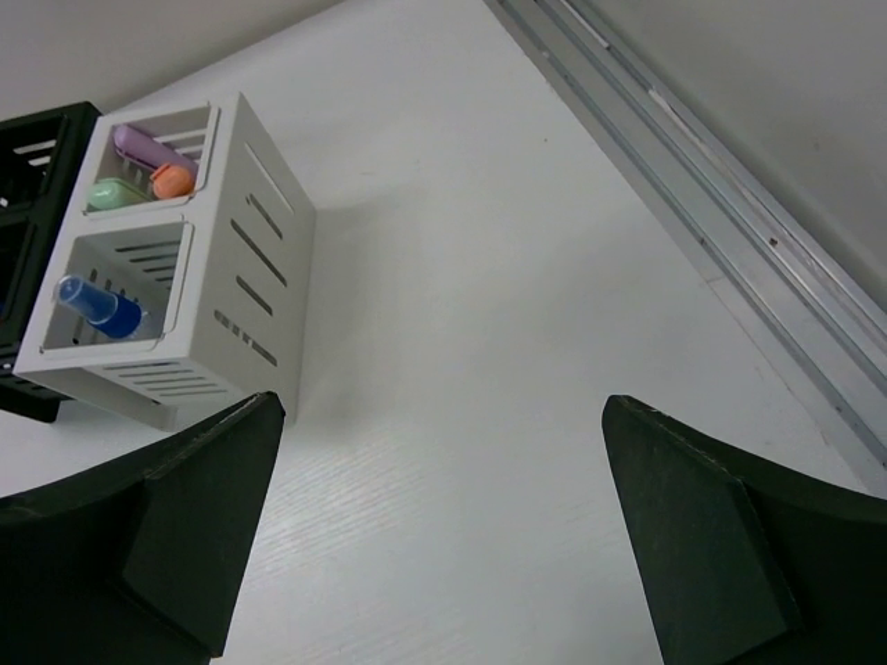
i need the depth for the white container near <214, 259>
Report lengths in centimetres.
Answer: approximately 29.9 cm
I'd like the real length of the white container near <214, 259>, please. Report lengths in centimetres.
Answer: approximately 22.9 cm
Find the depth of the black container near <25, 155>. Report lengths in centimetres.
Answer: approximately 40.3 cm
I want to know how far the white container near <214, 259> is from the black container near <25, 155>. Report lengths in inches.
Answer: approximately 9.1 in
